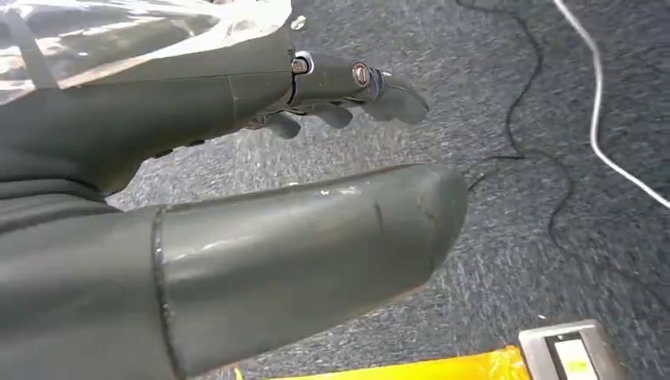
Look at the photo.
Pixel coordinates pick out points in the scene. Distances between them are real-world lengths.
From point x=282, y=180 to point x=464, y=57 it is 45 cm.
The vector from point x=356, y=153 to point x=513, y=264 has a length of 35 cm.
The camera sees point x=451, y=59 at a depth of 68 cm.
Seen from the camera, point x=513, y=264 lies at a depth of 53 cm.
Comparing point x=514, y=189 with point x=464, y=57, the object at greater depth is point x=464, y=57.
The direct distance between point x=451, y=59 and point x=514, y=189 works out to 30 cm.
